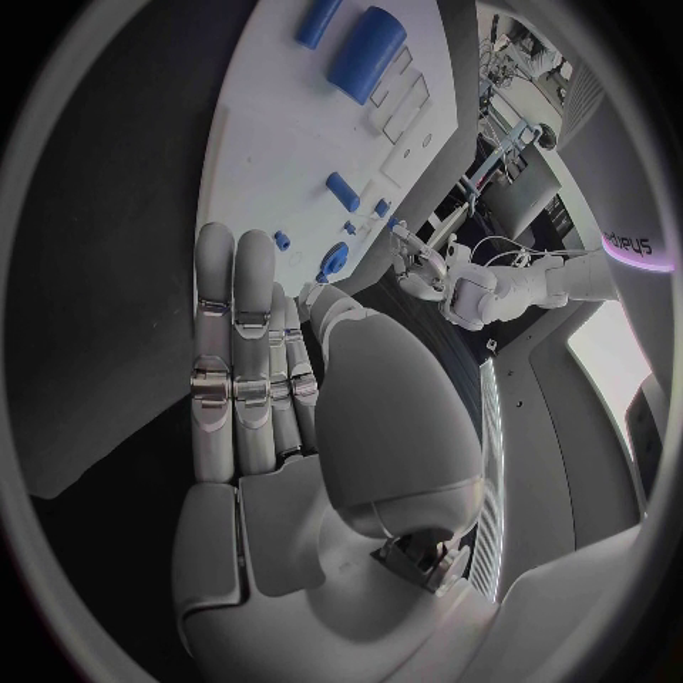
- Which object, the spot at [364, 228] or the spot at [167, 262], has more distance to the camera?
- the spot at [364, 228]
- between the spot at [305, 218] and the spot at [352, 263] which is further from camera
- the spot at [352, 263]
- The spot at [286, 147] vs the spot at [275, 214]: is the first one nearer the camera? (yes/no)
- yes
- I'd like the distance from the camera to the spot at [273, 148]. A rough figure will do.
- 0.12 meters
- What is the direct line distance between the spot at [364, 228] and the spot at [273, 148]? A rough figure will do.
- 0.27 meters
